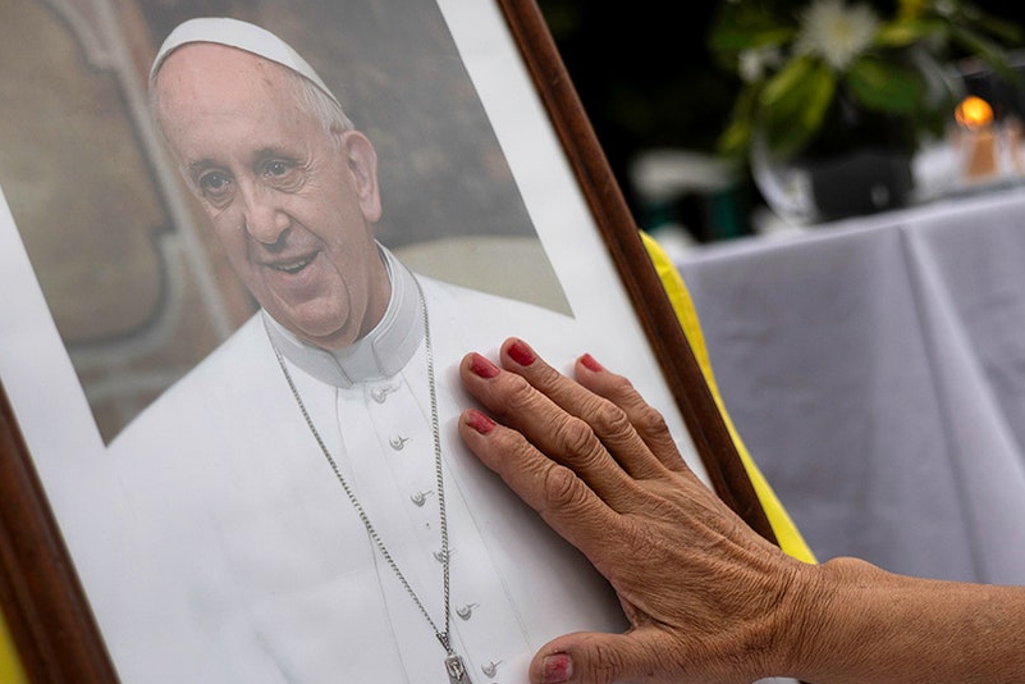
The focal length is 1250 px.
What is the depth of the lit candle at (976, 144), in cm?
169.7
